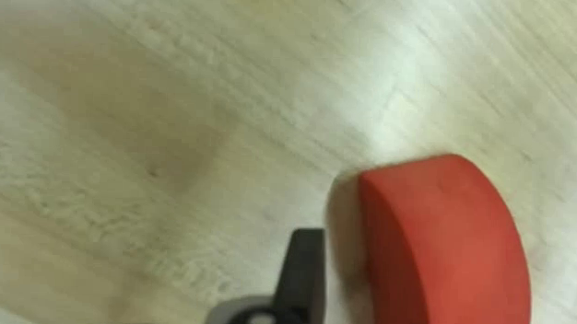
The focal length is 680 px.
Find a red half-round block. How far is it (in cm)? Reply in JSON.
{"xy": [447, 262], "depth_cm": 19.9}
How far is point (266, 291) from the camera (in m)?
0.219
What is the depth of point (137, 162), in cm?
19.3
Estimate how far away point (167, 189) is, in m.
0.198
